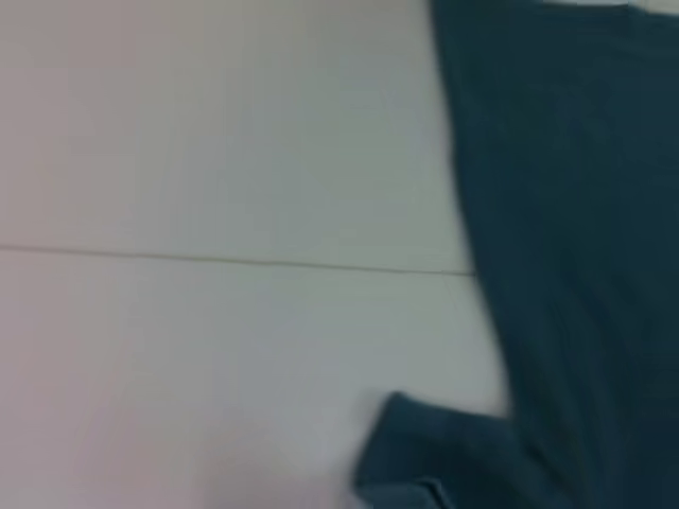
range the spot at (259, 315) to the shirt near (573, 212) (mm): 209
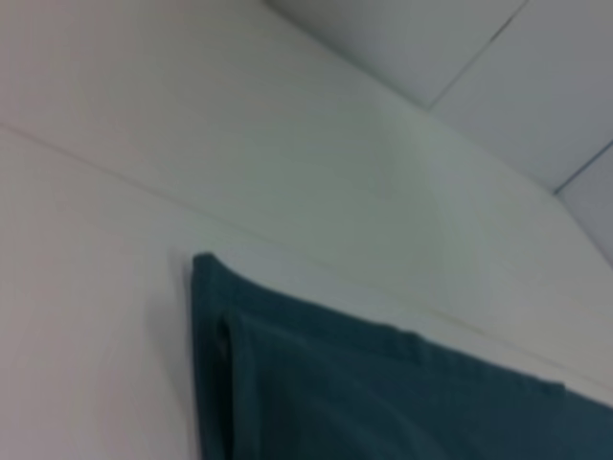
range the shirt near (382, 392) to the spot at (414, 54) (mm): 739
